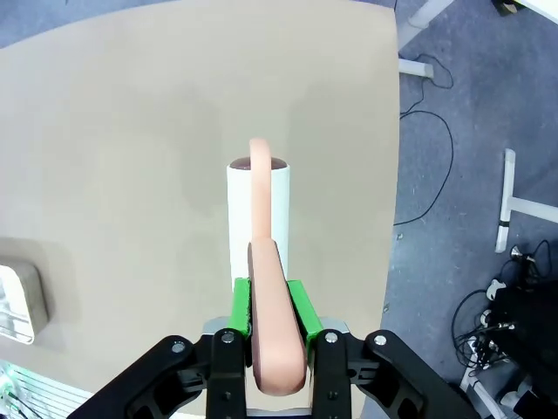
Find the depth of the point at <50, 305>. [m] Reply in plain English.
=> The point at <50, 305> appears at a camera distance of 0.393 metres.
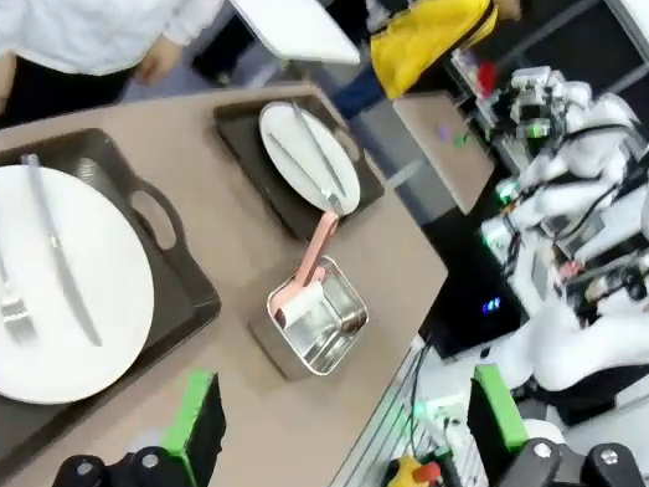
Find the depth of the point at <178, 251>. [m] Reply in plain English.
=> The point at <178, 251> appears at a camera distance of 0.526 metres.
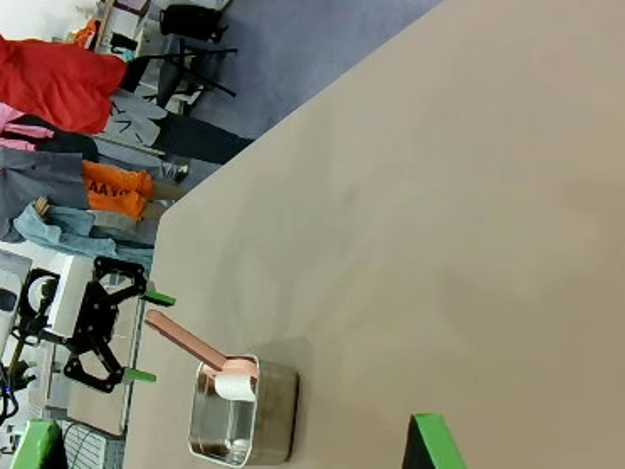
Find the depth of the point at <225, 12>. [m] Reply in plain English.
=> The point at <225, 12> appears at a camera distance of 4.310 metres.
